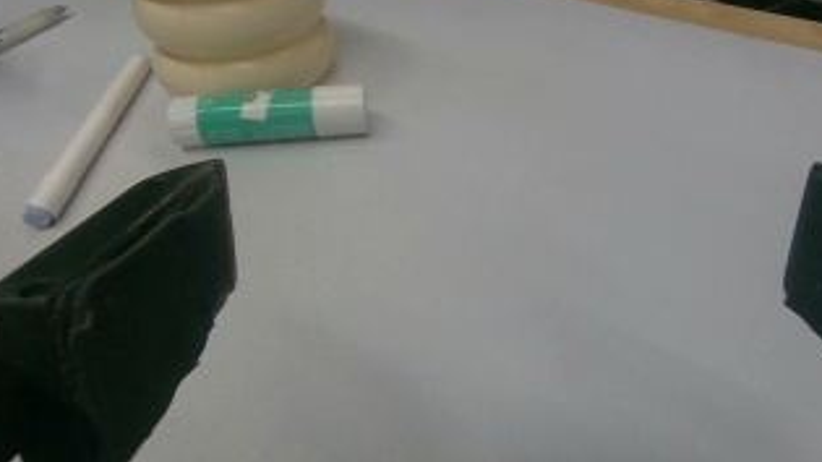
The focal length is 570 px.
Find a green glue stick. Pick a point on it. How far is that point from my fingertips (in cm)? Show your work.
Where the fingertips would meet: at (495, 183), depth: about 11.2 cm
Green glue stick: at (322, 110), depth: about 28.0 cm
Forward = object depth - fingertip depth = 28.0 - 11.2 = 16.8 cm
Right of the fingertips: about -7.2 cm
Down from the fingertips: about -2.6 cm
Total distance = sqrt(forward^2 + right^2 + down^2) = sqrt(16.8^2 + (-7.2)^2 + (-2.6)^2) = 18.5 cm
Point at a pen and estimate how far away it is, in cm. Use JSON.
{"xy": [58, 184], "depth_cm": 25.3}
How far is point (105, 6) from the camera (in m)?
0.444
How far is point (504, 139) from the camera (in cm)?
28.9
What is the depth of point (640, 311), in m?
0.203
